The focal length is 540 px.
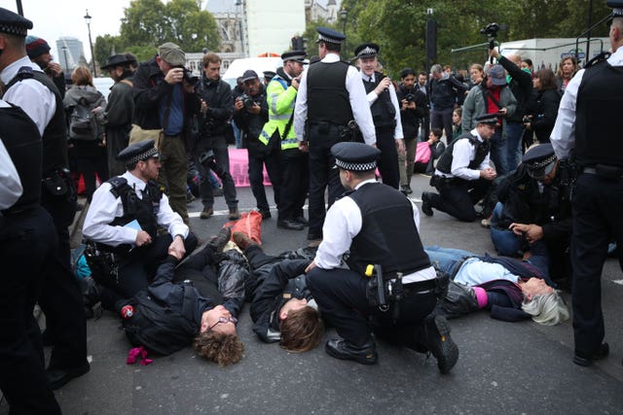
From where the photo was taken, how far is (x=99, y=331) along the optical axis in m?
4.07

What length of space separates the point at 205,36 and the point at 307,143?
2939 inches

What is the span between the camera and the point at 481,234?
6.17m

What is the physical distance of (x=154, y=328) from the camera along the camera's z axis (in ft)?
11.8

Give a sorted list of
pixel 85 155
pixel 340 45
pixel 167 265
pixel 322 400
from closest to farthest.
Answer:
pixel 322 400 < pixel 167 265 < pixel 340 45 < pixel 85 155

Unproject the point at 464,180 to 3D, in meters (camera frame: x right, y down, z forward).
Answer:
(1.90, -0.34, 6.70)

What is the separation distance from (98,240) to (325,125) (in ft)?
8.20

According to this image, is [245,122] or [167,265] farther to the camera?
[245,122]

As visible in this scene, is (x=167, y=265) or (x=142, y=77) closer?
(x=167, y=265)

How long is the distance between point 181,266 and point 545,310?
2843mm

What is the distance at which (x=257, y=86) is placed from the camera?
690cm

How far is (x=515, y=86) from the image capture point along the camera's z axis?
7.96m

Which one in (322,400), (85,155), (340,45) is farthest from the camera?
(85,155)

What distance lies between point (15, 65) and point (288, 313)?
89.4 inches

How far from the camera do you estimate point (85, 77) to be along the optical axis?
6.94 m

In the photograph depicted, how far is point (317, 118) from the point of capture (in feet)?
18.1

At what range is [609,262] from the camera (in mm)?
5047

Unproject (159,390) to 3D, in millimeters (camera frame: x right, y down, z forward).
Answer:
(-915, 1099, 3250)

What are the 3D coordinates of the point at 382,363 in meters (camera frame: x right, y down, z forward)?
(0.45, 1.00, 3.48)

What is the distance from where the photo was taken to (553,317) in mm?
3891

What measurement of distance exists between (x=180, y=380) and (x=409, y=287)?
5.00ft

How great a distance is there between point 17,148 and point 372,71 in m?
4.73

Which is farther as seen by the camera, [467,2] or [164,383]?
[467,2]
